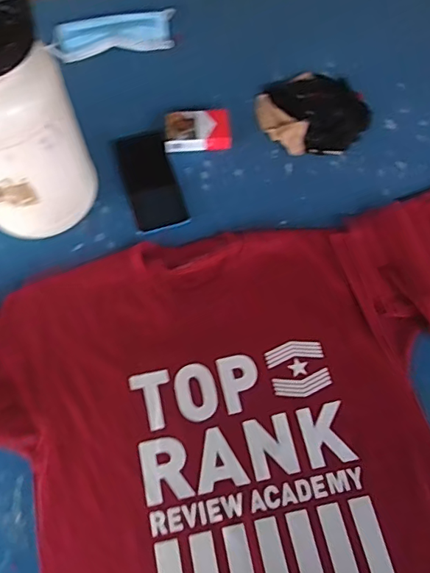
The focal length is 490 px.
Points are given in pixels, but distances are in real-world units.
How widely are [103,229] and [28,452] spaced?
0.991 ft

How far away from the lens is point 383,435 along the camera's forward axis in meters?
0.564

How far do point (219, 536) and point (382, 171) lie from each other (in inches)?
21.54

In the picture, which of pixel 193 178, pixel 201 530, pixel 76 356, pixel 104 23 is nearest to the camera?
pixel 201 530

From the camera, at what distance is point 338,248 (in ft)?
2.174

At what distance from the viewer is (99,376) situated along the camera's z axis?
1.927 ft

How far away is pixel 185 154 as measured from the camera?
740 mm

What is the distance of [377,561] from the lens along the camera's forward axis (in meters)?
0.510

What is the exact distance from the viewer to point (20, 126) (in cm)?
50.9

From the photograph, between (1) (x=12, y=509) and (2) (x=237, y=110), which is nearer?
(1) (x=12, y=509)

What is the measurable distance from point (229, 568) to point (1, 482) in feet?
0.877

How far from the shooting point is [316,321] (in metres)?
0.620

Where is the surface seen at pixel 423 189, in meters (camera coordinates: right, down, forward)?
(0.297, -0.138, 0.718)

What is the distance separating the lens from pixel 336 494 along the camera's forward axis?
1.754 feet

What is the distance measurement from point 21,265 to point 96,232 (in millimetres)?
109

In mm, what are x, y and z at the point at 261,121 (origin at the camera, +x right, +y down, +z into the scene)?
(71, -252, 770)

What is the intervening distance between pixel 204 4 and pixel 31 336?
0.660 meters

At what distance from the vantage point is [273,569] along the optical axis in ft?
1.650

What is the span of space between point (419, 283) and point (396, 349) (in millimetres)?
90

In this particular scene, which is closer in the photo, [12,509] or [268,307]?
[12,509]

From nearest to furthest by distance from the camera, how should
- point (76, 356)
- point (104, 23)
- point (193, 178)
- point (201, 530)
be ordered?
point (201, 530), point (76, 356), point (193, 178), point (104, 23)

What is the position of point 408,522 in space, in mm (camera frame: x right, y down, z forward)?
(207, 254, 526)

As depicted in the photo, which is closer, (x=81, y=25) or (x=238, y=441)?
(x=238, y=441)
